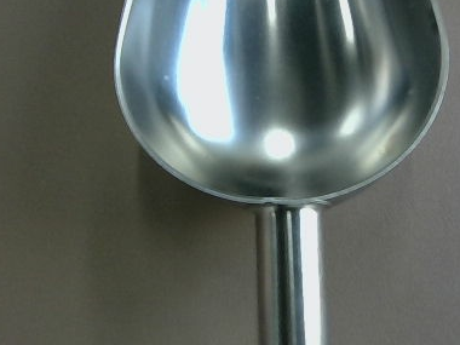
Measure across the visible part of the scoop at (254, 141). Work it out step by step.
True size ≈ 7.7 cm
Edge pixels: (139, 141), (418, 141)
Size in pixels = 418 − 139 = 279 px
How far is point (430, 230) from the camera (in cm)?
19.4
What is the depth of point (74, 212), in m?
0.20
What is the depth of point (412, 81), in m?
0.17
